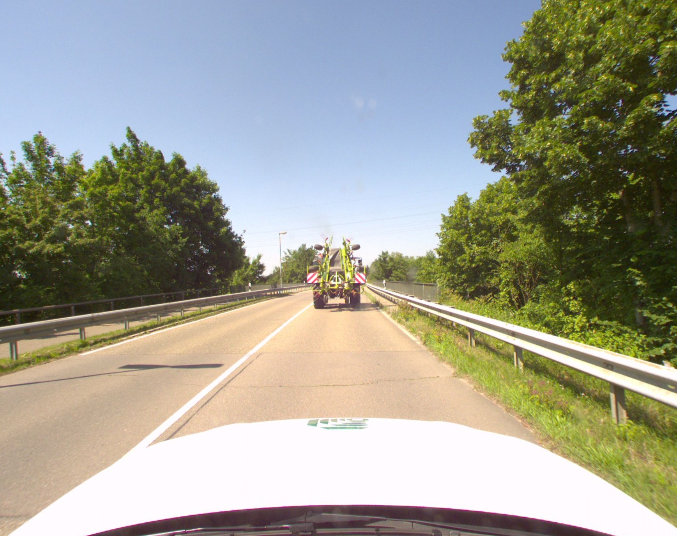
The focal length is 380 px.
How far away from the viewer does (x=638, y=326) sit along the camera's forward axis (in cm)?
863

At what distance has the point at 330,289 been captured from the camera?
61.0ft

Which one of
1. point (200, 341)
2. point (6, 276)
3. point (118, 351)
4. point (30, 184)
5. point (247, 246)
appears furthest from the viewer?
point (247, 246)

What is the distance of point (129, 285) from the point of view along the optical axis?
19751mm

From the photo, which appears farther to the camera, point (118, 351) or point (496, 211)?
point (496, 211)

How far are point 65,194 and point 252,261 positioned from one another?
33128mm

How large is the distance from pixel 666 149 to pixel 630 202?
3.77 m

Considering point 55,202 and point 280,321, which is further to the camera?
point 55,202

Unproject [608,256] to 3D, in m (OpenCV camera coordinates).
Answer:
(6.39, -0.26, 9.07)

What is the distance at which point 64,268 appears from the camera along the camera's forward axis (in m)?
15.6

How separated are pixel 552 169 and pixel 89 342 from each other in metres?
10.6

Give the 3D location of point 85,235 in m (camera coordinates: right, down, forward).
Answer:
(-10.55, -1.30, 15.60)

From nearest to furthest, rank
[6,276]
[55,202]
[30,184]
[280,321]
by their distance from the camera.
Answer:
[280,321] → [6,276] → [55,202] → [30,184]

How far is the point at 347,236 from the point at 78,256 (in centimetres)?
1144

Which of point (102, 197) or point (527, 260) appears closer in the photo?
point (527, 260)

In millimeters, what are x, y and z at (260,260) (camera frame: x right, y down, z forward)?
(-11086, -1031, 53262)

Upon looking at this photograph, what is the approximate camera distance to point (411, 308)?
13.3m

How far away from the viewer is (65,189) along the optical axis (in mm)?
18114

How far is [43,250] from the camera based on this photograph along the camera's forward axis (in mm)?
14285

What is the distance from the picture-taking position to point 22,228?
1493 centimetres

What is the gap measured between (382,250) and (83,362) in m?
58.3

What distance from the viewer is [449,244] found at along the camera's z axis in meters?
18.0

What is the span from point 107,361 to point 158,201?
877 inches
